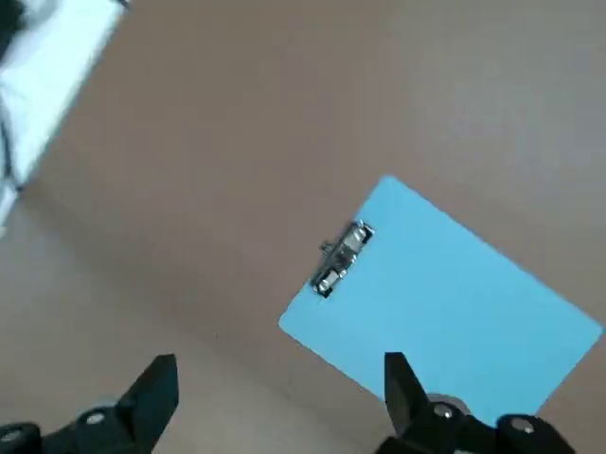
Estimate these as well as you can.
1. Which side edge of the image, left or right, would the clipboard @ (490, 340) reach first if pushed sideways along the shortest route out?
right
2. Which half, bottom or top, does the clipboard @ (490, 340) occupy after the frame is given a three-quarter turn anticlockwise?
bottom
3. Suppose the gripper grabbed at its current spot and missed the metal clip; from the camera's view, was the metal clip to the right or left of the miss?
right
